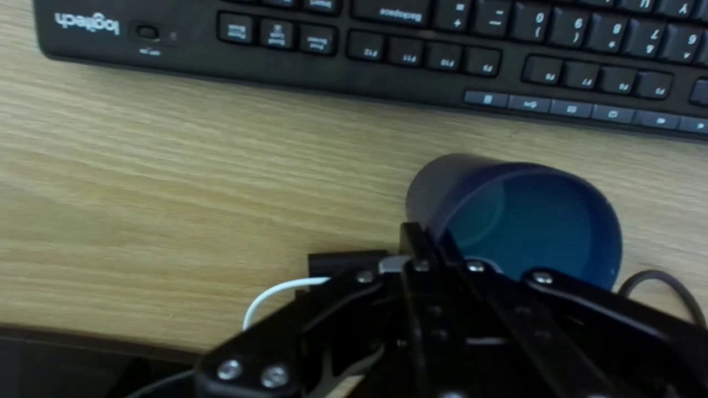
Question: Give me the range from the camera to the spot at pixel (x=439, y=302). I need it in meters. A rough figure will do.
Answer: 0.10 meters.

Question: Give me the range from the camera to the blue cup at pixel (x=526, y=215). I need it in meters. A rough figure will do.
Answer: 0.21 meters.

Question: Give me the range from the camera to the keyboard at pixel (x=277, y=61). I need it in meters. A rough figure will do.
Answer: 0.20 meters.

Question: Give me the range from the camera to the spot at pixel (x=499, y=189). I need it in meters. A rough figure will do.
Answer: 0.22 meters.

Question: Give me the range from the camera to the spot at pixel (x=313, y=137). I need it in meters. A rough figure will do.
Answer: 0.23 meters.

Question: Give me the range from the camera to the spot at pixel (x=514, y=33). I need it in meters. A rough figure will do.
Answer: 0.19 meters.

